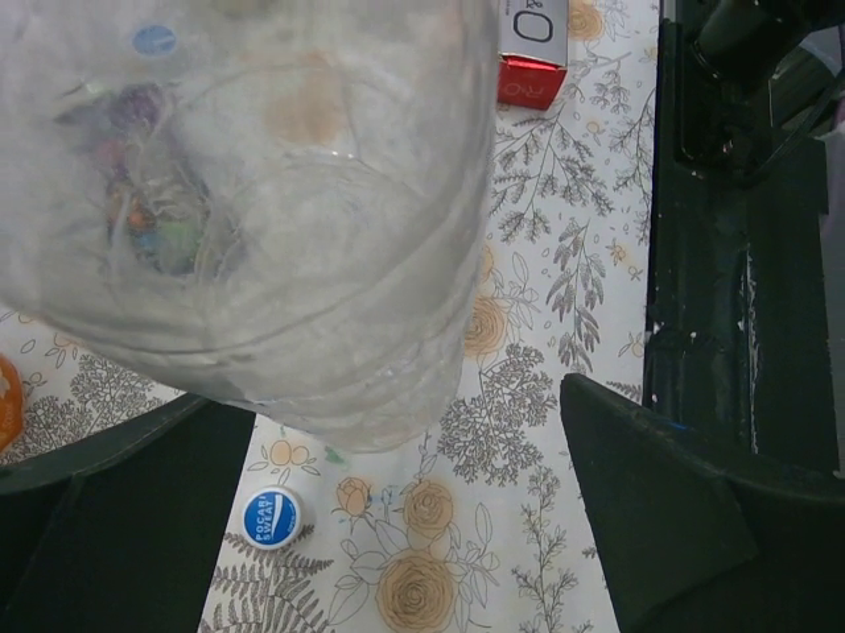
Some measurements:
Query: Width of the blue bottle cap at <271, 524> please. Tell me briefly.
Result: Around 2.7 cm across.
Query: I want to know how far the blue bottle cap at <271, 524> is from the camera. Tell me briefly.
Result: 24.6 cm from the camera.
